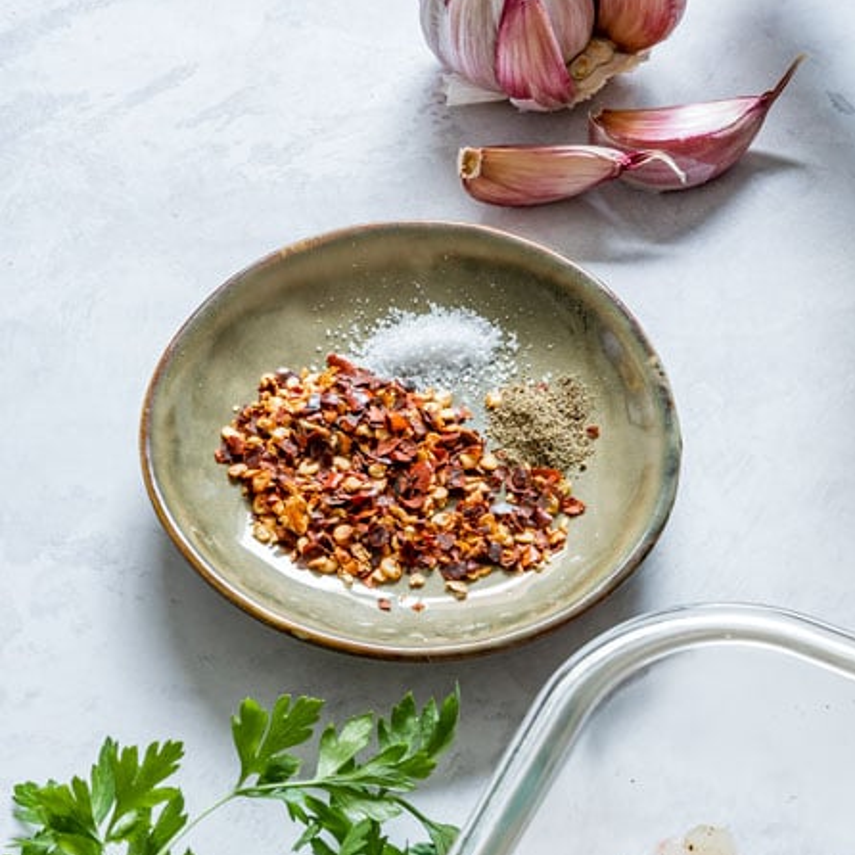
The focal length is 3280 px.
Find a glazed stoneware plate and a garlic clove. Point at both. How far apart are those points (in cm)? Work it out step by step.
Glazed stoneware plate: at (344, 319), depth ≈ 72.6 cm
Garlic clove: at (687, 135), depth ≈ 74.1 cm
Offset across the image ≈ 8.8 cm
Depth offset = 74.1 - 72.6 = 1.5 cm
Total distance = sqrt(offset across the image^2 + depth offset^2) = sqrt(8.8^2 + 1.5^2) = 8.9 cm
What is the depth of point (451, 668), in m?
0.694
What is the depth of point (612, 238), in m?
0.747
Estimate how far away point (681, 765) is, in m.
0.669
